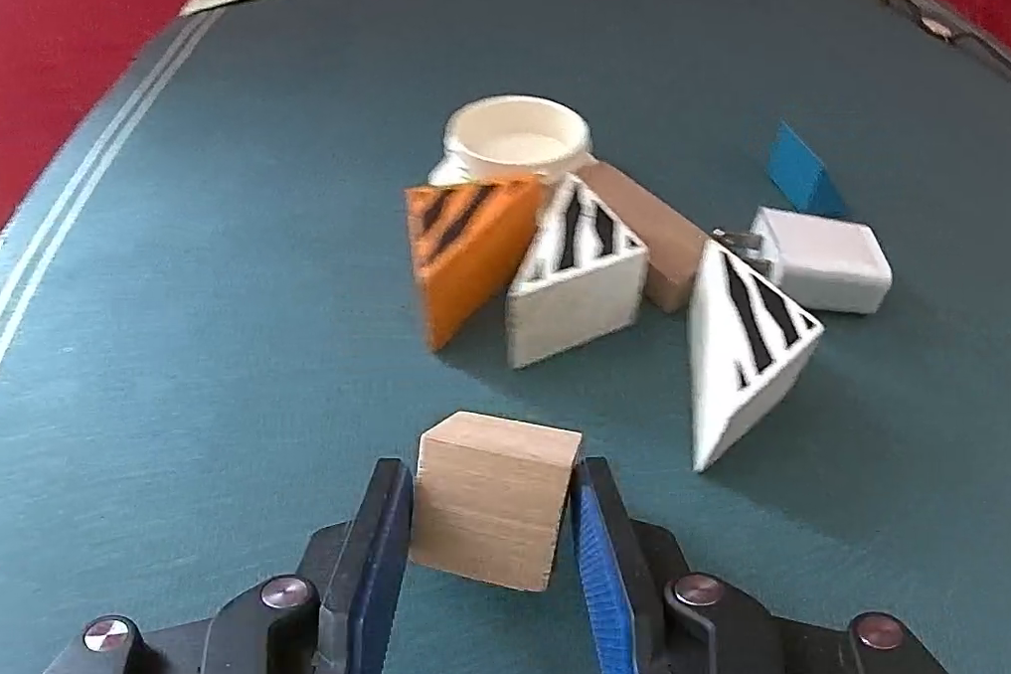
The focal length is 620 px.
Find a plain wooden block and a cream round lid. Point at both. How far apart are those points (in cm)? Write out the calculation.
Plain wooden block: at (490, 512), depth ≈ 11.7 cm
Cream round lid: at (519, 135), depth ≈ 22.4 cm
Gap across the image ≈ 10.7 cm
Depth gap = 22.4 − 11.7 = 10.7 cm
Straight-line distance = √(gap across the image² + depth gap²) = √(10.7² + 10.7²) = 15.1 cm
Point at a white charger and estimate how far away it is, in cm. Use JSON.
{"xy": [827, 259], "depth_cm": 17.3}
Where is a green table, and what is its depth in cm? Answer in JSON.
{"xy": [195, 372], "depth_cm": 17.5}
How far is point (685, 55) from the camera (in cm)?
32.3
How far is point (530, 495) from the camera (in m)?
0.116
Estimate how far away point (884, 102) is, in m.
0.298
